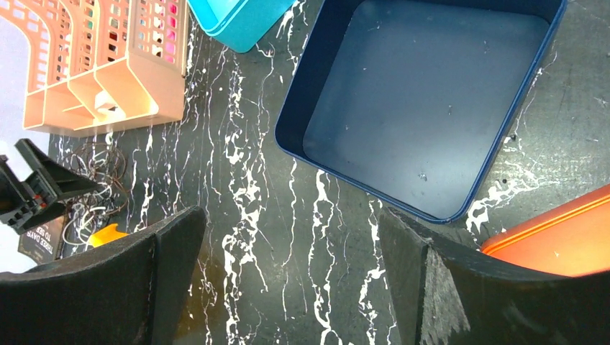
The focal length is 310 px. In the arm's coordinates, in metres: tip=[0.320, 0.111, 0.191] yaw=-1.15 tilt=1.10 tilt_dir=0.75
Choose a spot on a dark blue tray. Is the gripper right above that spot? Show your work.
Dark blue tray: pixel (416, 72)
Where the gripper would land: (393, 213)
Gap right in the picture ~ 0.029 m
Gap up in the picture ~ 0.133 m
Picture right, in the arm's axes = (cos(yaw), sin(yaw)) = (cos(-1.15), sin(-1.15)) = (0.408, -0.913)
Picture up, in the arm's axes = (-sin(yaw), cos(yaw)) = (0.913, 0.408)
Move = gap right * picture right + gap up * picture up = 0.029 * (0.408, -0.913) + 0.133 * (0.913, 0.408) = (0.133, 0.028) m
Target = tip + move = (0.320, 0.111) + (0.133, 0.028) = (0.453, 0.139) m
Length of the move = sqrt(0.133**2 + 0.028**2) = 0.136 m
Lined up (within 0.02 m)? 0.136 >= 0.02, so no
